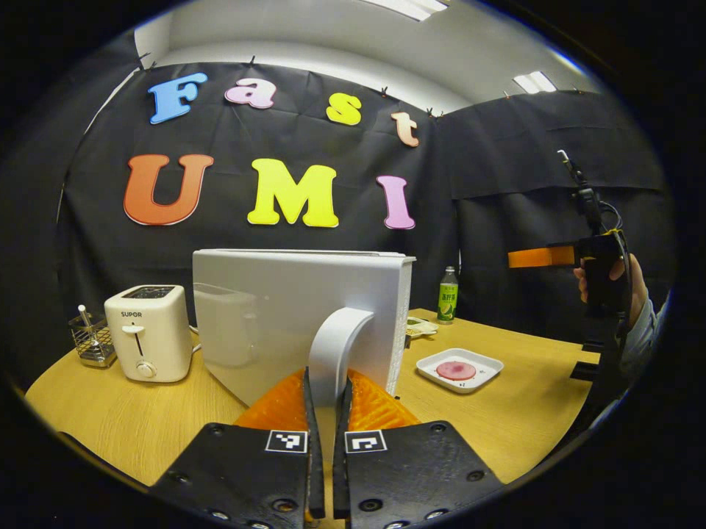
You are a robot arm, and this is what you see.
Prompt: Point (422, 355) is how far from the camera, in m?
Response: about 0.462 m

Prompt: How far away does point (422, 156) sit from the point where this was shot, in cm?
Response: about 106.5 cm

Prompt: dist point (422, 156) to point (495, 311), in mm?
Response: about 947 mm

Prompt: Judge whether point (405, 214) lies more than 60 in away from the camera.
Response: nope

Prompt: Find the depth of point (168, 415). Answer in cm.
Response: about 15.9 cm

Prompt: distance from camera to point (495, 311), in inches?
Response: about 38.2 in

